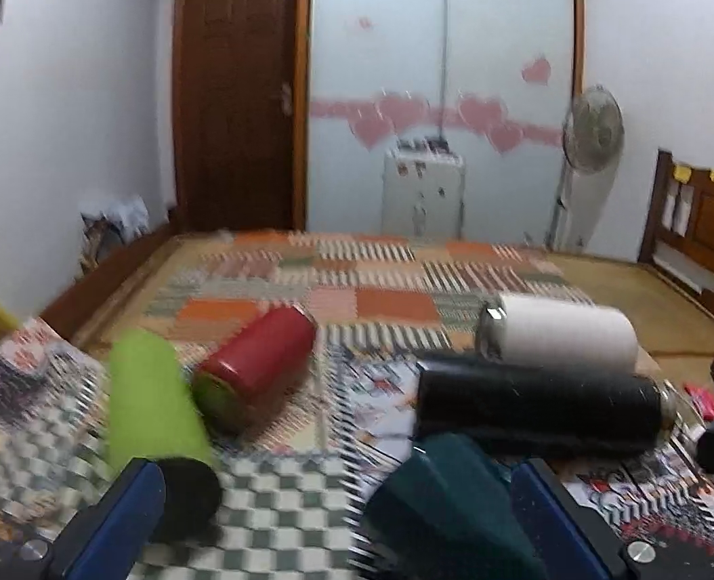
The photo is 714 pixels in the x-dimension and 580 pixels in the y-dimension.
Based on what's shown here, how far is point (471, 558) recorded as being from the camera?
0.137 meters

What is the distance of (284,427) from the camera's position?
29.5cm

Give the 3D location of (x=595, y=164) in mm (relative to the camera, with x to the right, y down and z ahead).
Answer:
(1134, -631, 1695)

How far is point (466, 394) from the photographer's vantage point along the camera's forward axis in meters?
0.252

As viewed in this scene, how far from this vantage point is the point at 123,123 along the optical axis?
6.595 feet

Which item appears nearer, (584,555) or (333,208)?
(584,555)

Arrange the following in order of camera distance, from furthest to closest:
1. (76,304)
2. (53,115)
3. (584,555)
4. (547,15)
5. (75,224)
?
1. (547,15)
2. (75,224)
3. (53,115)
4. (76,304)
5. (584,555)

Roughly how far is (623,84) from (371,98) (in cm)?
132.7

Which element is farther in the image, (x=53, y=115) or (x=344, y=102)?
(x=344, y=102)

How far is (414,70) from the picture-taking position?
6.491ft

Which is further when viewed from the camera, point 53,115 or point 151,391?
point 53,115

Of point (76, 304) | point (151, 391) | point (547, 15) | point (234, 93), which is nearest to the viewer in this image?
point (151, 391)

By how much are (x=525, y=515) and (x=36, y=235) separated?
181.2 cm

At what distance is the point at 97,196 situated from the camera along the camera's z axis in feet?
5.915

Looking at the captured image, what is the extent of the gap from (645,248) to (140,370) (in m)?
1.925

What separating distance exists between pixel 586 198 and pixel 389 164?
3.771 ft

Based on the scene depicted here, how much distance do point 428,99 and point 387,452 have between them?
2.130m

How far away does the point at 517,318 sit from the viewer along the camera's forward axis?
1.005ft

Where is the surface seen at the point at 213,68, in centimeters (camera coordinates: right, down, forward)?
(-93.1, -152.3, 240.2)

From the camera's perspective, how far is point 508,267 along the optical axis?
126.4 centimetres

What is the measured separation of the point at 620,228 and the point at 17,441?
7.372 feet

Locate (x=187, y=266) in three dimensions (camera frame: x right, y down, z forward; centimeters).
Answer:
(-48.8, -7.7, 113.7)

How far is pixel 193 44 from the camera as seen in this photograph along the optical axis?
2.321 m
